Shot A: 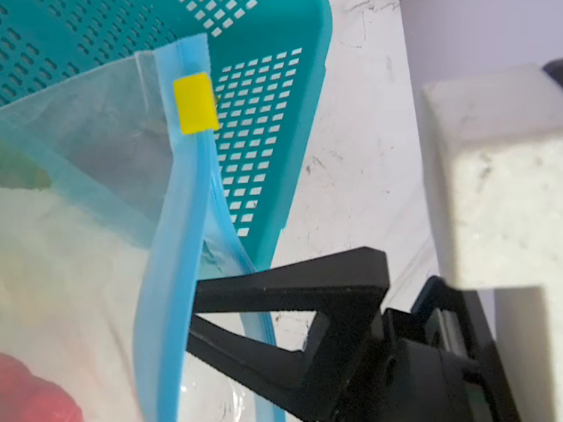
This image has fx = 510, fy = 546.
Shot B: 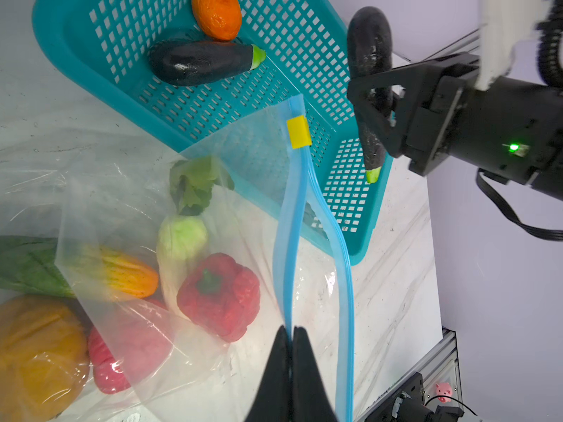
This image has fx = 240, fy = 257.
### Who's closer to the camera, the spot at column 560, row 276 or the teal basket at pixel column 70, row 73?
The closer one is the teal basket at pixel column 70, row 73.

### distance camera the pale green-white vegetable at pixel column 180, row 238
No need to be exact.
Maybe 24 cm.

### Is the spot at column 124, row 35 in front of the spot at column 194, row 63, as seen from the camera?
yes

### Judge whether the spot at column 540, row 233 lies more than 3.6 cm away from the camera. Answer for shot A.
yes

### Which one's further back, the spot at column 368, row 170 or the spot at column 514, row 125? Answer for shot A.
That would be the spot at column 368, row 170.

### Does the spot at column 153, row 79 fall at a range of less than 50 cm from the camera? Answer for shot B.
yes

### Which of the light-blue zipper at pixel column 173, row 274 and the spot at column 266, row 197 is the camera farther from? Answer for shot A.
The spot at column 266, row 197 is further.

